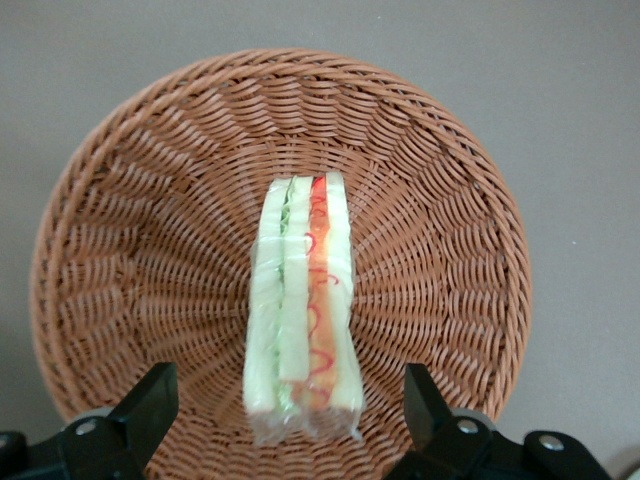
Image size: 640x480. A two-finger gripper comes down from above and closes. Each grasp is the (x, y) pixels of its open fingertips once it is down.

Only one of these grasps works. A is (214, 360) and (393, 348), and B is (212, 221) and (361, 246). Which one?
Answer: A

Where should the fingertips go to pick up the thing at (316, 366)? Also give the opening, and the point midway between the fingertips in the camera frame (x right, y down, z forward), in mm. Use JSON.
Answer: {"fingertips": [[216, 346], [389, 336]], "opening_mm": 80, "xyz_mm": [-9, 44, 178]}

